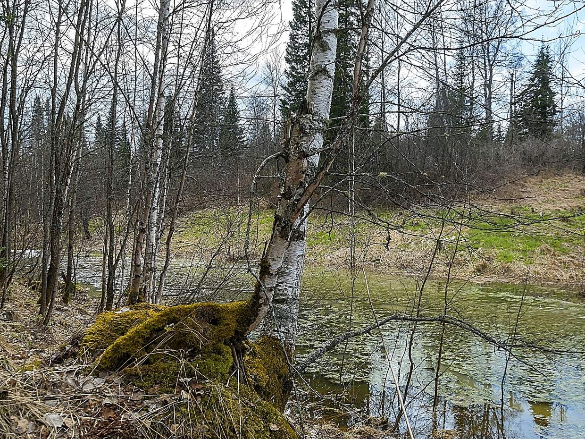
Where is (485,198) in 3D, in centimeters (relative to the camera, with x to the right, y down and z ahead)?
(846, -90, 1524)

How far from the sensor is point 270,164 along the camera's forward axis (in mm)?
9274

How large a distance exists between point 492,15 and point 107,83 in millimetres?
6431

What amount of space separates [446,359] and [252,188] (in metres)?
5.07

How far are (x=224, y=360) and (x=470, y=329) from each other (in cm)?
208

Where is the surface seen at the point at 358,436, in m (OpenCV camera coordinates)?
(0.66, 2.16, 3.50)

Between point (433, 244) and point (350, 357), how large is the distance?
8914 mm

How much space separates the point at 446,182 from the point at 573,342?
602cm

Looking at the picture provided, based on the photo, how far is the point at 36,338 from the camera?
4.49m

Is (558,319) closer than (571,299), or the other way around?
(558,319)

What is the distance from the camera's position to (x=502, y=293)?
991 cm

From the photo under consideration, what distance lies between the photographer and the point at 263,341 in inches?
116

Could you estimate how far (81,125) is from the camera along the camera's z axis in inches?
224

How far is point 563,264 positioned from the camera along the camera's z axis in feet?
38.5

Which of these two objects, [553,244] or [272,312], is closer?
[272,312]

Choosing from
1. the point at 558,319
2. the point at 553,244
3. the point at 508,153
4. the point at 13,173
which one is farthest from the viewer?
the point at 508,153

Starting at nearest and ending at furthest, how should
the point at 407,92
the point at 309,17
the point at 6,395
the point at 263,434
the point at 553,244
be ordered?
the point at 6,395 < the point at 263,434 < the point at 309,17 < the point at 407,92 < the point at 553,244

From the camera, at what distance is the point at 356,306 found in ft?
29.2

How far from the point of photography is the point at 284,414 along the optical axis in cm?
300

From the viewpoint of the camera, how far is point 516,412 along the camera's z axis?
13.7ft

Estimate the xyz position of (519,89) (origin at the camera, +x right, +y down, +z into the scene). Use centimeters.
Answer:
(246, -140, 376)

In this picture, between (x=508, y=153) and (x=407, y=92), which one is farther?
(x=508, y=153)

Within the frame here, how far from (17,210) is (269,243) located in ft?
27.7
